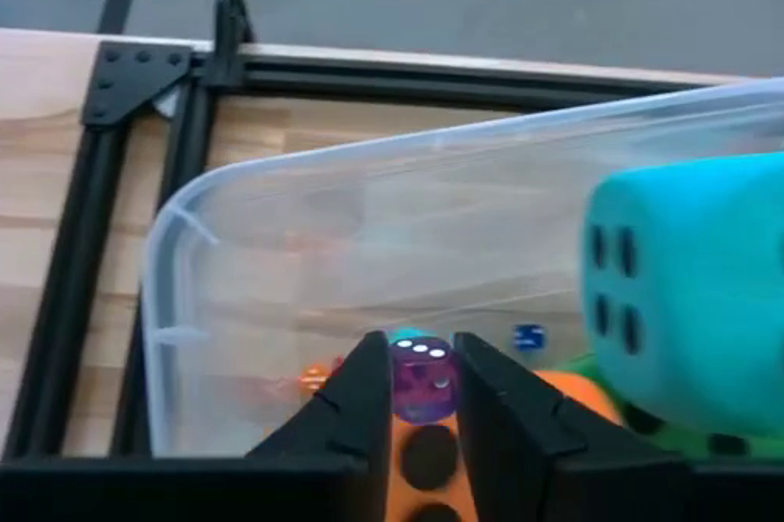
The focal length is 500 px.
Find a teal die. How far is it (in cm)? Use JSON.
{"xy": [732, 291], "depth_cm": 13.5}
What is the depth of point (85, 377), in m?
0.288
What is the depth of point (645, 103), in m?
0.175
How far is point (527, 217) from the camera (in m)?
0.319
